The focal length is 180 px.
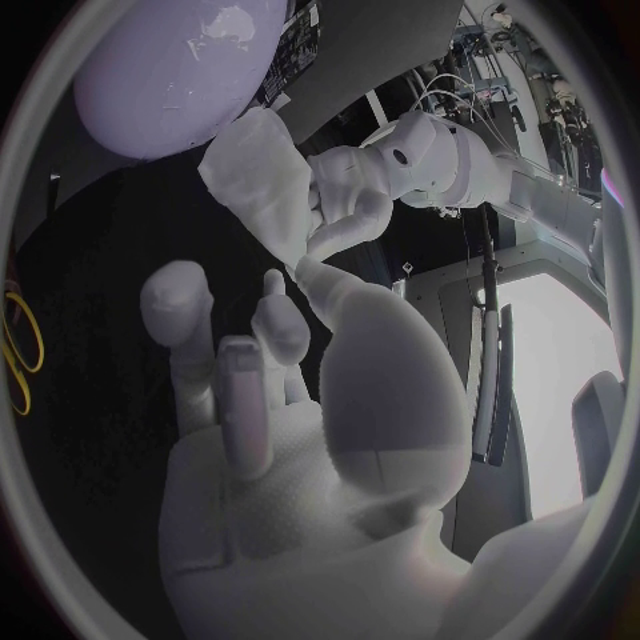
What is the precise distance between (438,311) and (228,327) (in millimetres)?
2149

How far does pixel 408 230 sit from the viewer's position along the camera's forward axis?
89.31 inches

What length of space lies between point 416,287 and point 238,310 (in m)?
2.435

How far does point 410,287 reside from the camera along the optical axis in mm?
2368

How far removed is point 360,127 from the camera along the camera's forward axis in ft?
6.936

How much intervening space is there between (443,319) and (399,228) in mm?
1224

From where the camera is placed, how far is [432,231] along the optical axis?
2.159 meters

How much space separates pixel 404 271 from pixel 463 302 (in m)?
1.027

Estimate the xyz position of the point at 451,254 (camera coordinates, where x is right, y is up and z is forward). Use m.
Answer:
(2.066, 0.794, 2.196)

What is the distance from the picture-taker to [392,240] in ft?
7.905

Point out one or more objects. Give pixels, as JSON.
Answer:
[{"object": "yellow-handled scissors", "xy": [20, 350]}]

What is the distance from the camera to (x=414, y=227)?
2231 millimetres

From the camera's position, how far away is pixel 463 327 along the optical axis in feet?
4.950

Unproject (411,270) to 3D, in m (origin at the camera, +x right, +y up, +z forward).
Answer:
(1.482, 0.608, 2.497)

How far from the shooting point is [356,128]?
2.137 meters
